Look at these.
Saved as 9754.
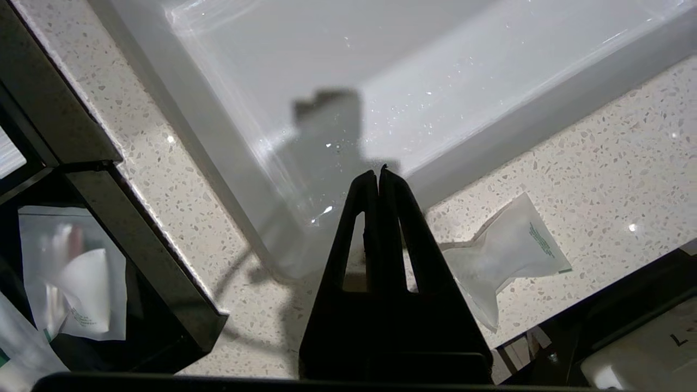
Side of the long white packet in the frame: left.
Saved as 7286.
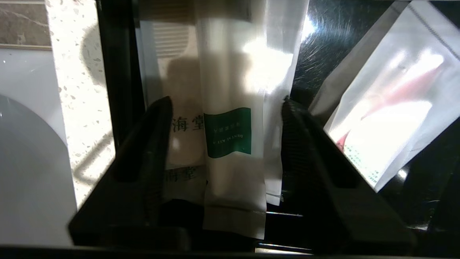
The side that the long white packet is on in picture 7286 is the right.
